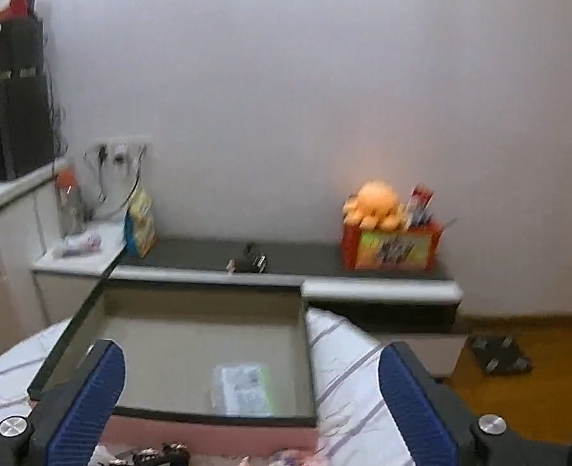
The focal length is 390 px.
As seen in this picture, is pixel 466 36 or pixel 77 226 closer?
pixel 466 36

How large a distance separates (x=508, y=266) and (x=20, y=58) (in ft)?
6.92

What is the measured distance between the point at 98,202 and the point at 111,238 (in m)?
0.21

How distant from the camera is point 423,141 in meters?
1.36

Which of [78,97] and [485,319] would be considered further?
[485,319]

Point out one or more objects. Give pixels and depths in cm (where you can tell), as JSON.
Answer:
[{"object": "shallow pink box", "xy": [195, 429], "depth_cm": 30.2}, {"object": "black hair clip", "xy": [148, 461], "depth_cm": 27.0}, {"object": "flat clear packet", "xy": [247, 387]}, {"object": "orange crate", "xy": [390, 247], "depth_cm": 129.1}, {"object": "low bench", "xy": [296, 262], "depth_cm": 135.5}]

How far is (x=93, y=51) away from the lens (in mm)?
1238

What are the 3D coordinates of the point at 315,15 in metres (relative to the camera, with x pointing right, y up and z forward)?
(0.117, 0.744, 1.201)

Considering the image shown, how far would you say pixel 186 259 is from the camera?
4.348 ft

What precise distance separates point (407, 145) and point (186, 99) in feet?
2.68

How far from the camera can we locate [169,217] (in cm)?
149.2

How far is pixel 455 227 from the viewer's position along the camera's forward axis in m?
1.49

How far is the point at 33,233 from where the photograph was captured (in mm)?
1167

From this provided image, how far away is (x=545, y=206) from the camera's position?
1.44 meters

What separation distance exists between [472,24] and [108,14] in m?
1.34

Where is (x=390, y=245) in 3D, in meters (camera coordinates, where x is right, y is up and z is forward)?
(0.353, -0.041, 1.288)

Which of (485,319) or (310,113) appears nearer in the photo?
(310,113)

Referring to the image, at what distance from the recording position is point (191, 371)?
41.8 cm
